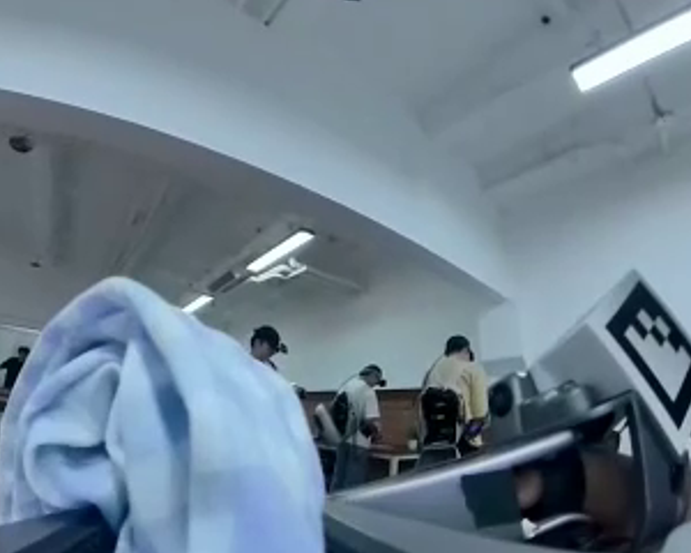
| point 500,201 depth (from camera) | 356.0 centimeters |
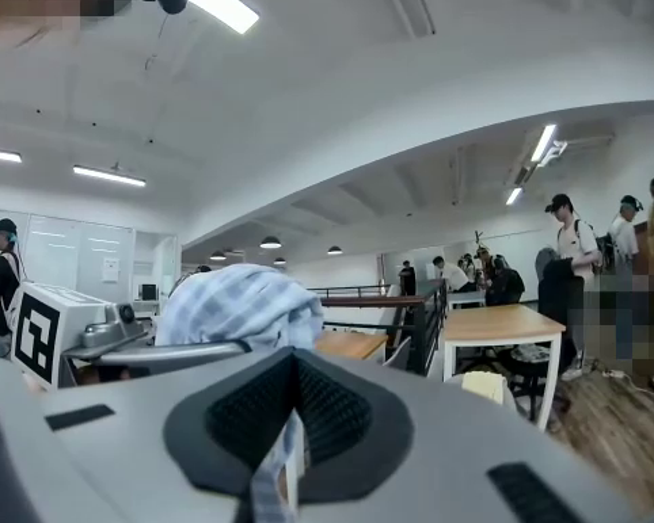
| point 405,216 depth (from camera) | 645.2 centimeters |
